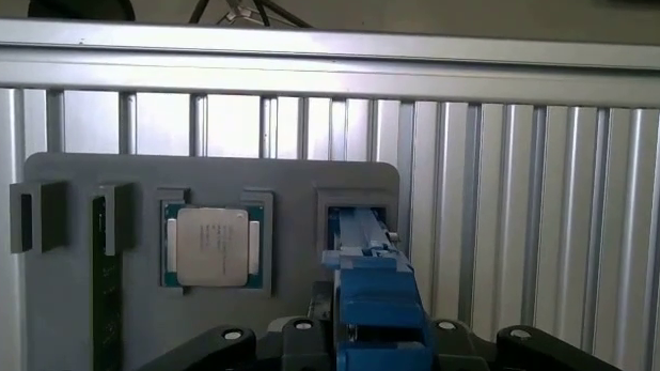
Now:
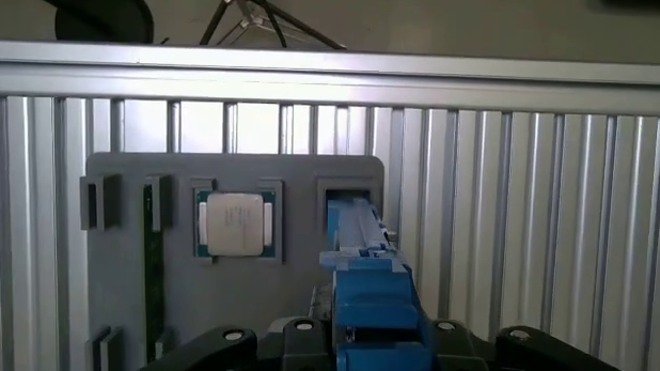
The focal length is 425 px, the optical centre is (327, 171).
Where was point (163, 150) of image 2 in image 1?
[116, 152]
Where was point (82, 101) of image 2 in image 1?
[10, 91]
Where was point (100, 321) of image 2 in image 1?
[40, 365]
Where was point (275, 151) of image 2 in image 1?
[255, 155]
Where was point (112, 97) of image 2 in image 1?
[49, 88]
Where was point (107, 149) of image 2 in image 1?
[44, 150]
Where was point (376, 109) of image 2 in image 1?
[380, 103]
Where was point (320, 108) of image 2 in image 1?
[312, 101]
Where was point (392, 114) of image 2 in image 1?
[400, 109]
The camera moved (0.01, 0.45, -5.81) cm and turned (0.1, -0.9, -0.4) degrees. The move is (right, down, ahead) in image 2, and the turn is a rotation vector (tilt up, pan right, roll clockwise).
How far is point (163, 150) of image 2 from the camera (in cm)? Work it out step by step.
Same point in image 1: (116, 152)
Lens distortion: small
Corrected for the turn = (116, 152) rotated by (-0.1, 0.9, 0.4) degrees = (124, 151)
Disparity in x = 124 - 163 = -39 px
Pixels from centre = 124 - 327 = -203 px
Depth = (focal length * move right - pixels from centre * move ahead) / disparity = (425 * 0.01 - (-203) * (-5.81)) / (-39) = (4.25 - 1179.43) / (-39) = -1175.18 / (-39) = 30.1 cm
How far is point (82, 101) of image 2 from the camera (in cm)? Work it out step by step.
Same point in image 1: (10, 91)
Lens distortion: small
Corrected for the turn = (10, 91) rotated by (-0.1, 0.9, 0.4) degrees = (21, 91)
Disparity in x = 21 - 82 = -61 px
Pixels from centre = 21 - 327 = -306 px
Depth = (focal length * move right - pixels from centre * move ahead) / disparity = (425 * 0.01 - (-306) * (-5.81)) / (-61) = (4.25 - 1777.86) / (-61) = -1773.61 / (-61) = 29.1 cm
